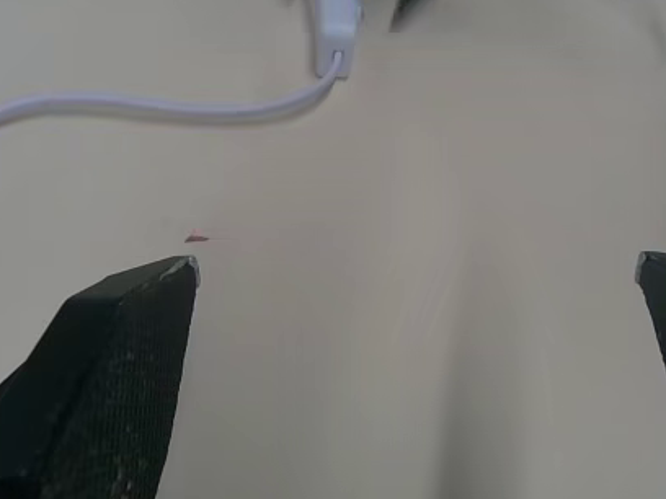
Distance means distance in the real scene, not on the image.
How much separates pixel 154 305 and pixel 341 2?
190mm

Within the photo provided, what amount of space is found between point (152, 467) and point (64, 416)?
2.3 cm

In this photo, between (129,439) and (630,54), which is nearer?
(129,439)

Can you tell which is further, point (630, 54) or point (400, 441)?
point (630, 54)

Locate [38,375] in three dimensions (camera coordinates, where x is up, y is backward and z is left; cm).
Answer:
(-1.3, -6.7, 3.0)

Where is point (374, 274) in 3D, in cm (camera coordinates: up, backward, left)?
(-0.8, -19.7, -1.3)

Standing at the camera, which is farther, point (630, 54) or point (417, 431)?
point (630, 54)

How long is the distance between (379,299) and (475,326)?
0.030 metres

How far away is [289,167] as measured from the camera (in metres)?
0.218

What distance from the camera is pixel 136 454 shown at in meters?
0.078

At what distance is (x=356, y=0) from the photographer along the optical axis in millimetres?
247

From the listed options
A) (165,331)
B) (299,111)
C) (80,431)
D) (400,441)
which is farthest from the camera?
(299,111)

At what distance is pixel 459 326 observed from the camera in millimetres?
190

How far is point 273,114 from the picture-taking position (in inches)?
9.12

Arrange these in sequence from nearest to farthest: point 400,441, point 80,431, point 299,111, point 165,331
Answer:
point 80,431 < point 165,331 < point 400,441 < point 299,111

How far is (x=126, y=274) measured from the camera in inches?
3.51

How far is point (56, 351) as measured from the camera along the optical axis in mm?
70

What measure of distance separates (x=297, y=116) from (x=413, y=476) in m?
0.130

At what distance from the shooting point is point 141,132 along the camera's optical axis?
0.727 feet

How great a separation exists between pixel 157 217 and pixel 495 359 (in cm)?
11.1

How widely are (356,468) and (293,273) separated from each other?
2.36 inches

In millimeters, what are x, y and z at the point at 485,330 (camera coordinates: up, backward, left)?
(-24, -190, -45)

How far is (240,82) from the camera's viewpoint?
0.240 meters
